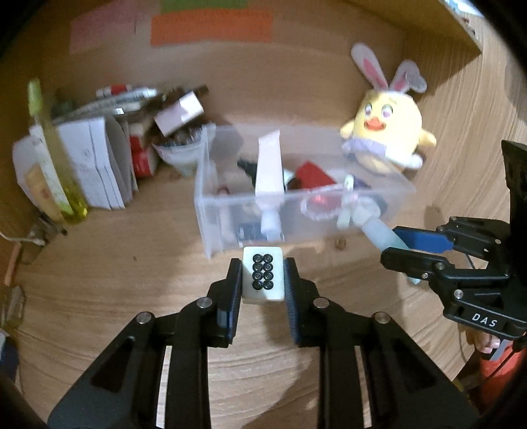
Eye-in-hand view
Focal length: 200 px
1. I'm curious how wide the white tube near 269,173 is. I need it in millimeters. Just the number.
33
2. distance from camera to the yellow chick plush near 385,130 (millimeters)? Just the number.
293
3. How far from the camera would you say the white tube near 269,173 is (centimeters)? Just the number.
24.0
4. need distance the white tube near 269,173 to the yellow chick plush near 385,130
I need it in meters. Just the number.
0.239
